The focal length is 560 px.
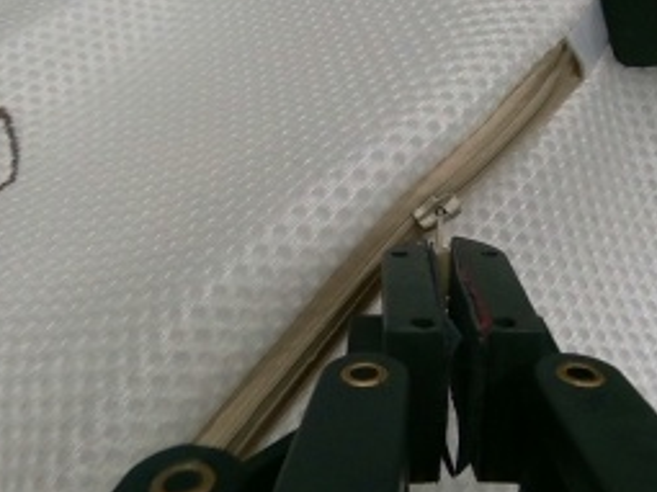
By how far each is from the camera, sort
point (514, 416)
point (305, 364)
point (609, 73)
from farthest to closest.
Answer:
point (609, 73) → point (305, 364) → point (514, 416)

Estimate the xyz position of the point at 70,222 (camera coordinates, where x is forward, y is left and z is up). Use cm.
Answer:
(14.9, 6.5, 0.6)

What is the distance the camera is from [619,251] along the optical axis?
0.133 m

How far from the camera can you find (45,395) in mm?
105

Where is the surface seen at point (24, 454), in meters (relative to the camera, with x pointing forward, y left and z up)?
(0.099, 0.051, -0.035)

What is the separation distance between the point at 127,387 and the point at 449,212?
7.1 centimetres

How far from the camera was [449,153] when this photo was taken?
12.0 centimetres

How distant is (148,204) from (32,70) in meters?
0.065

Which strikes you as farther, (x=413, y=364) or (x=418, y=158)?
(x=418, y=158)

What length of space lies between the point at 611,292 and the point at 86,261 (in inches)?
4.88

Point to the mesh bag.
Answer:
[158, 179]

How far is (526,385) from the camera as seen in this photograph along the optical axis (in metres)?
0.067

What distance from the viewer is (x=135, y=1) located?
191 millimetres

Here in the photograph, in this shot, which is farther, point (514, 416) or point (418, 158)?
point (418, 158)

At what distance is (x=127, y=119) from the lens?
16.8 cm

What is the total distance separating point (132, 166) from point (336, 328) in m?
0.083

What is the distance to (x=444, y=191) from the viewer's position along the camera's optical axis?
11.7cm

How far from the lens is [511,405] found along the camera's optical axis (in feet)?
0.232
